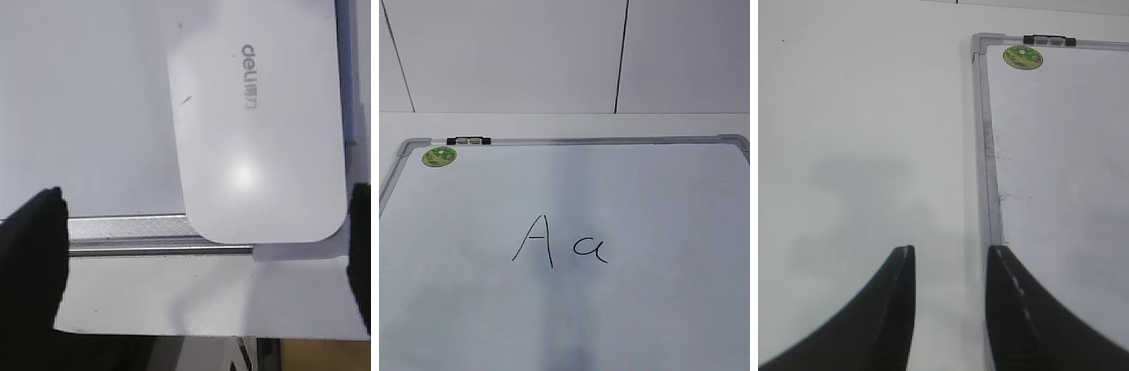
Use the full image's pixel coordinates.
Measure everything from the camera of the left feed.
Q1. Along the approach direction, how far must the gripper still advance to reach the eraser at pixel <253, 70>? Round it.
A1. Approx. 3 inches.

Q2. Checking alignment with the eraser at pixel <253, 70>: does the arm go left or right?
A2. I'd say right.

